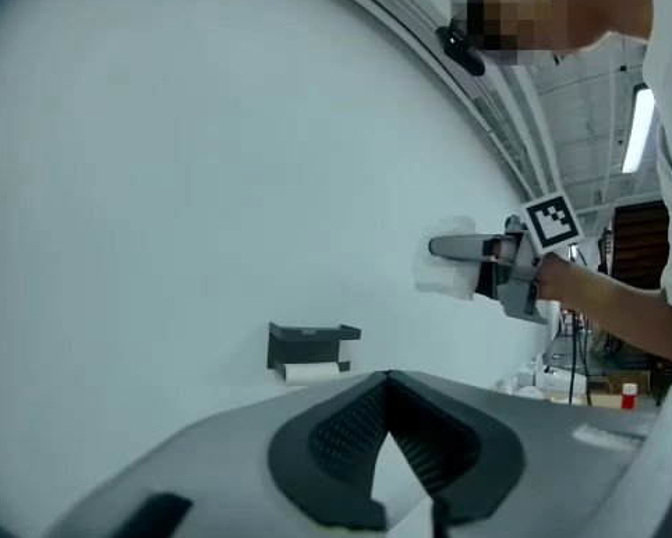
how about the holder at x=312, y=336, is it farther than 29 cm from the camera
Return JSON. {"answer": true}
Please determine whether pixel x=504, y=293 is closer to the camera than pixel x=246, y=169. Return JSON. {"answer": true}
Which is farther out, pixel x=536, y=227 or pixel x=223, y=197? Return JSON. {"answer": "pixel x=223, y=197"}
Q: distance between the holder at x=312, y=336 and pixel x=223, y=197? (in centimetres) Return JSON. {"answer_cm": 35.2}
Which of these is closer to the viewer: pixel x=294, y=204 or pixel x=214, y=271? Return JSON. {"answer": "pixel x=214, y=271"}
